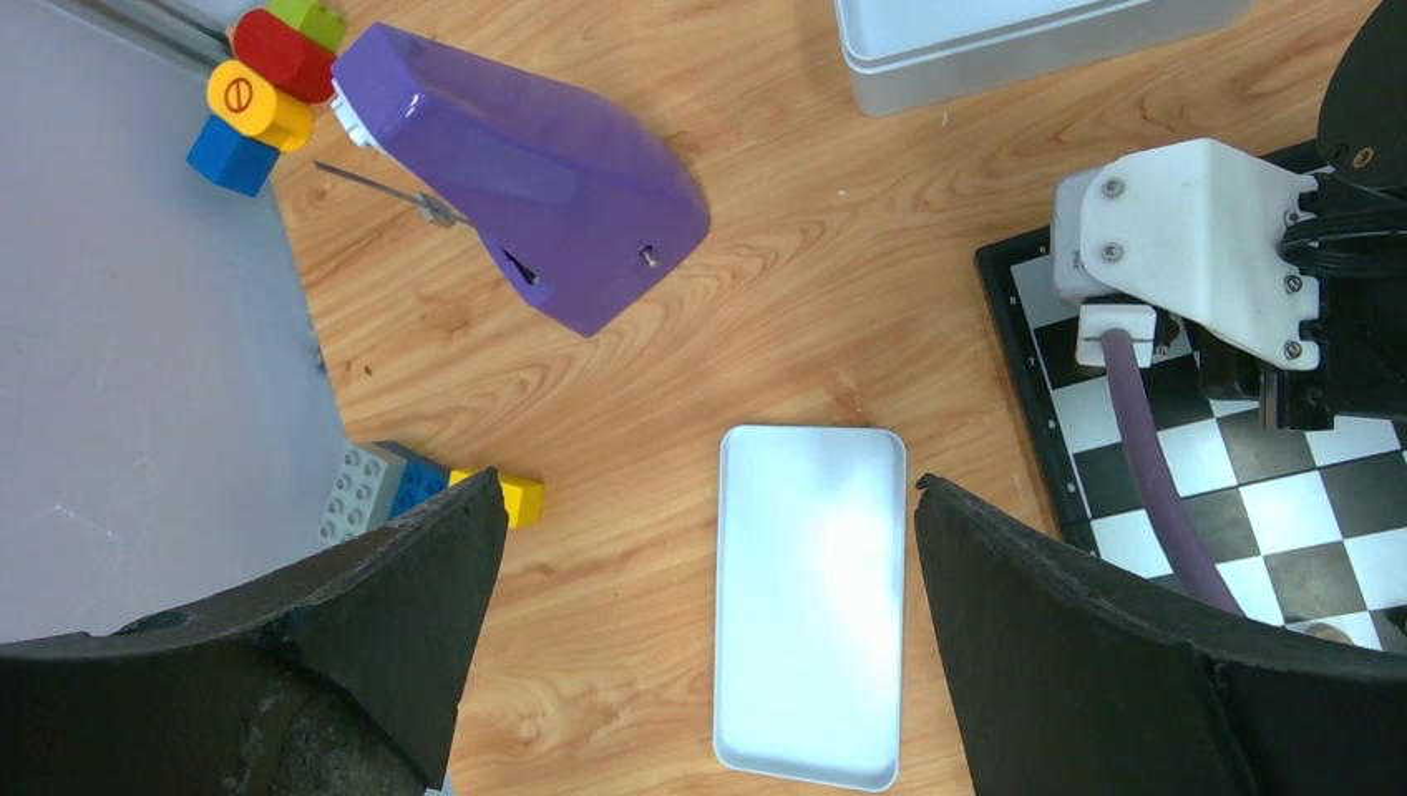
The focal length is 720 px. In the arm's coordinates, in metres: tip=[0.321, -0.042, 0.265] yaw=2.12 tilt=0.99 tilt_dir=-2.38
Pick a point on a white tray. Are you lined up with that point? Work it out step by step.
White tray: pixel (813, 481)
Going straight down, the gripper lands at: (852, 465)
Gap right in the picture: about -0.021 m
Gap up in the picture: about -0.009 m
Picture right, in the arm's axes = (cos(yaw), sin(yaw)) = (cos(2.12), sin(2.12)) = (-0.522, 0.853)
Picture up, in the arm's axes = (-sin(yaw), cos(yaw)) = (-0.853, -0.522)
Move = gap right * picture right + gap up * picture up = -0.021 * (-0.522, 0.853) + (-0.009) * (-0.853, -0.522) = (0.019, -0.013) m
Target = tip + move = (0.321, -0.042) + (0.019, -0.013) = (0.340, -0.055) m
Distance to move = sqrt(0.019^2 + (-0.013)^2) = 0.023 m
Lined up (within 0.02 m)? 0.023 >= 0.02, so no
